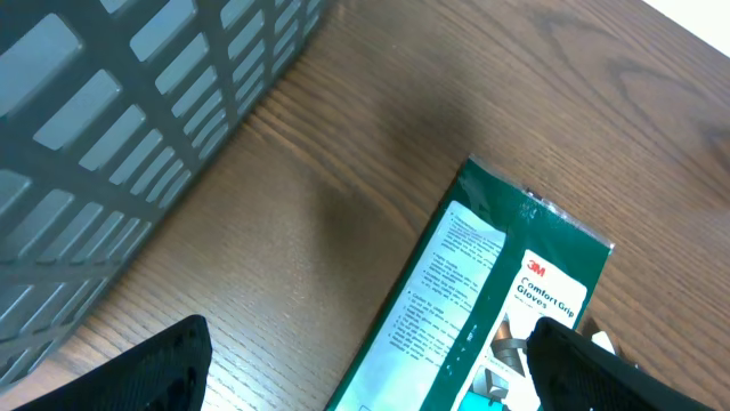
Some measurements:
(1) If the robot picked up the grey basket at <135, 75> and set it down at the package at <503, 268>, would the object move farther from the camera or closer to the camera?
Solution: Farther.
(2) Compared with the grey basket at <135, 75>, is the package at <503, 268> on the right or the left in the picture?
Solution: Right.
(3) Can you tell me whether the gripper should move up or down in the image to get away from the grey basket at <135, 75>?
Solution: Down.
(4) To get to the package at <503, 268>, does the grey basket at <135, 75> need to travel up or down in the frame?
Solution: Down.
